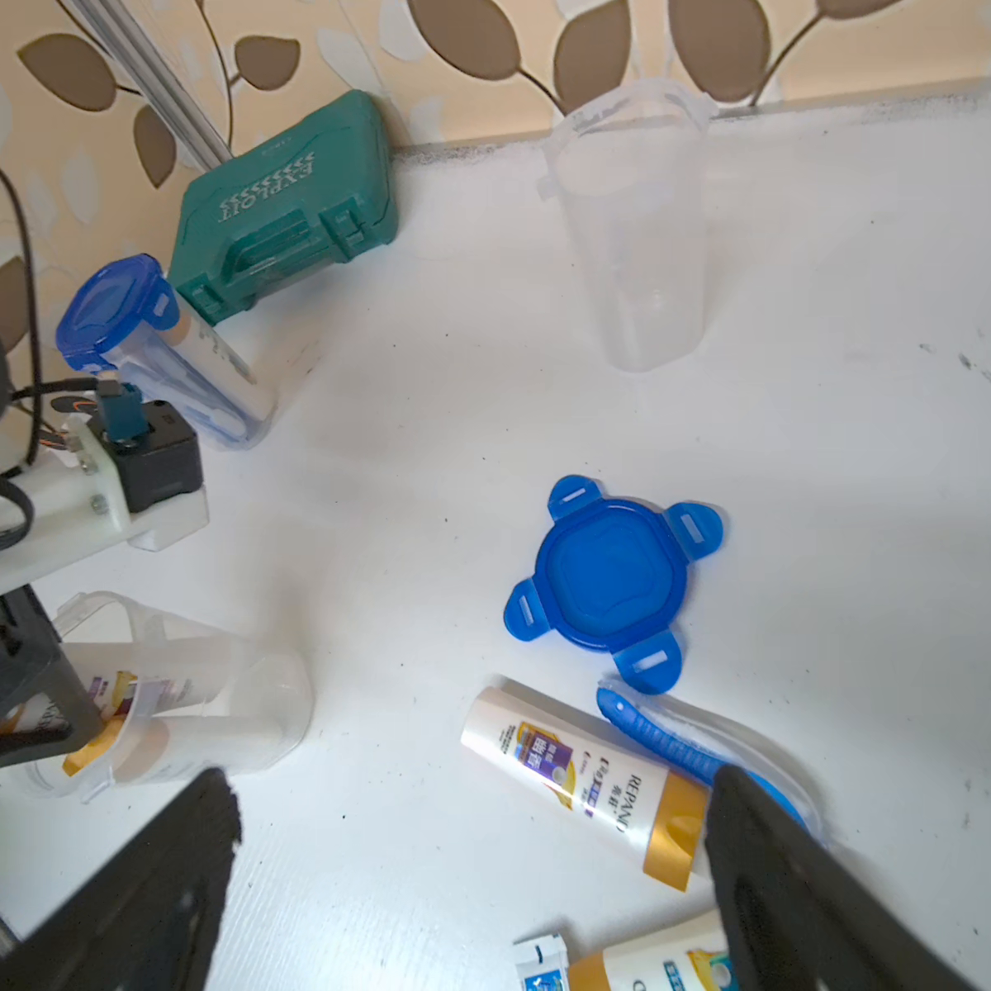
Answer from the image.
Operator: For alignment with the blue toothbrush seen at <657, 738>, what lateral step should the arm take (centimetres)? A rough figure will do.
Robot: Right 9 cm
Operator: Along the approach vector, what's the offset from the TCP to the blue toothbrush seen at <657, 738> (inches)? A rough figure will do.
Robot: 5 in
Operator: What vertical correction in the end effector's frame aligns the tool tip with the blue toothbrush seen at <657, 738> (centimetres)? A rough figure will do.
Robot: Down 14 cm
